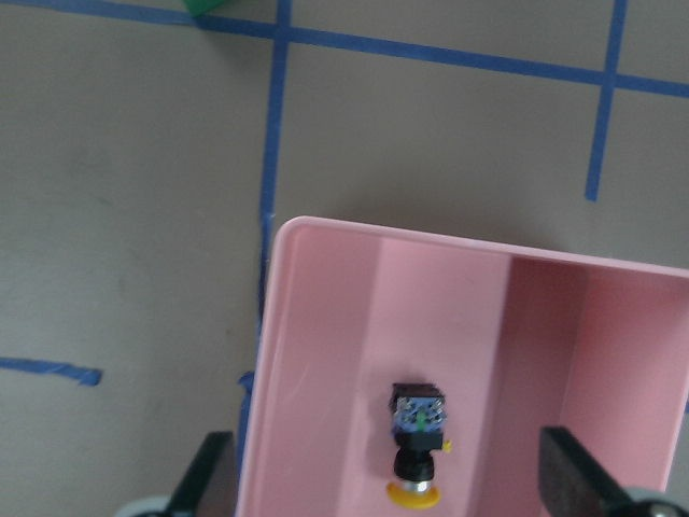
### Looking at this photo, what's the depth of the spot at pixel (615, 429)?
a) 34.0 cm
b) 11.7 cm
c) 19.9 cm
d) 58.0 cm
a) 34.0 cm

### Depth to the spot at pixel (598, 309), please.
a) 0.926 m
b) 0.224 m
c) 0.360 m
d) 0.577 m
c) 0.360 m

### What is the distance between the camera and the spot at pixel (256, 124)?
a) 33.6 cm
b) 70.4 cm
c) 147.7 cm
a) 33.6 cm

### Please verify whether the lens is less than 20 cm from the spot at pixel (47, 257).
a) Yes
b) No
b) No

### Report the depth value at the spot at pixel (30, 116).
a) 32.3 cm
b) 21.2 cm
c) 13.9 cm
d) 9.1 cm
a) 32.3 cm

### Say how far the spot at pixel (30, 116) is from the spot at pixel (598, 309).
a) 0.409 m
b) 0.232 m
a) 0.409 m

